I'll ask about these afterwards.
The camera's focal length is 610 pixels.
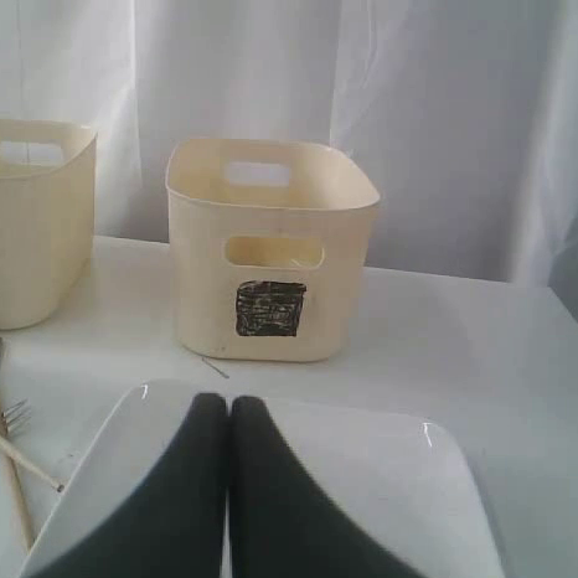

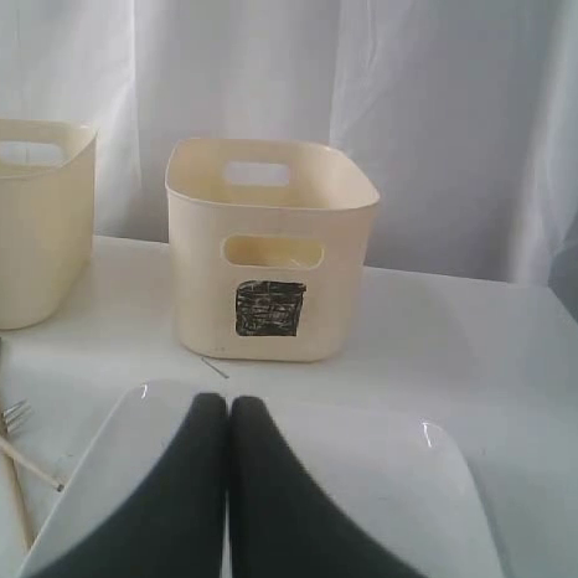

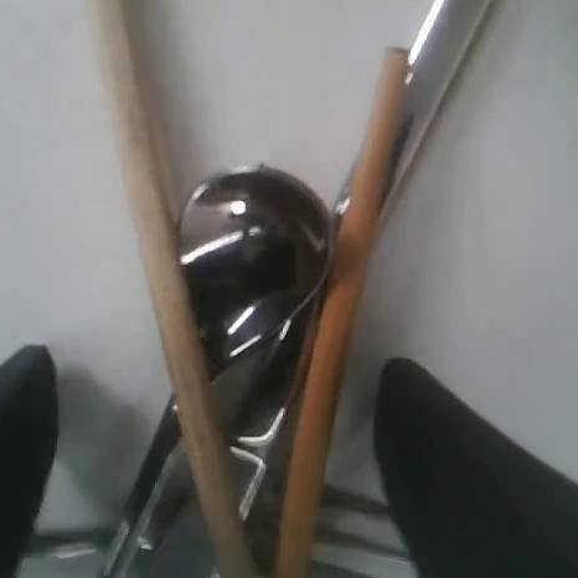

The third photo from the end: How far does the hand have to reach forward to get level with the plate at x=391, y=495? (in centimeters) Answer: 22.1 cm.
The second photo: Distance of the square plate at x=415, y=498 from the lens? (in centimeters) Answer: 39.7 cm.
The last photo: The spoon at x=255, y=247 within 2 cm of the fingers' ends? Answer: No.
